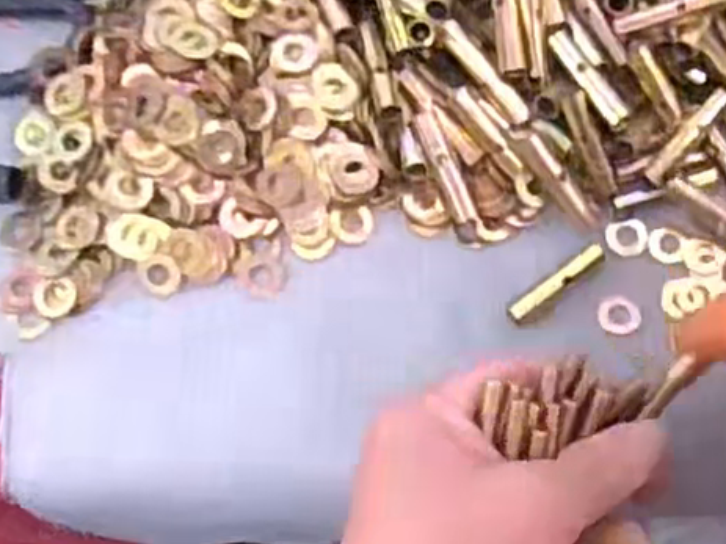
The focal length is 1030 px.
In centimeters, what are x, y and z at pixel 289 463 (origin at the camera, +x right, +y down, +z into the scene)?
(-2.5, 6.9, 38.0)

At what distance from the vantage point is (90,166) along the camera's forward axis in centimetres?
40.5

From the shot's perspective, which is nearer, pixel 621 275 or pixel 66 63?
pixel 621 275

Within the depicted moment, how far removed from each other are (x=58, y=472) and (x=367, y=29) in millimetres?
194

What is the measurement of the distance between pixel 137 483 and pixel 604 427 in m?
0.17

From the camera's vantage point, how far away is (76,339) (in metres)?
0.40

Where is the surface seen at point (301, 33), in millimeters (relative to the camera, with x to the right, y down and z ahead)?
(-22, -90, 400)

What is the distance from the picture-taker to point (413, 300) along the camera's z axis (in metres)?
0.39

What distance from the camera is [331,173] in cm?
39.1

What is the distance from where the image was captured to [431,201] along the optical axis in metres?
0.39

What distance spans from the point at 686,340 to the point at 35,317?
23.1cm

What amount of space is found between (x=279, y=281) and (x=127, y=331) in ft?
0.18

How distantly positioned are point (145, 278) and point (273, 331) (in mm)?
50

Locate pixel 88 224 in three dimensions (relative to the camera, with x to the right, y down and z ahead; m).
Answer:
(-0.097, -0.017, 0.402)

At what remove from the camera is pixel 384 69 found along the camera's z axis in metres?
0.39

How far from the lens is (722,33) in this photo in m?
0.38

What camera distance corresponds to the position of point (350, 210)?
1.283 feet

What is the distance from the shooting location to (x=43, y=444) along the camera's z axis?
38.5 cm

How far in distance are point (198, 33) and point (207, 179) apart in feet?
0.18
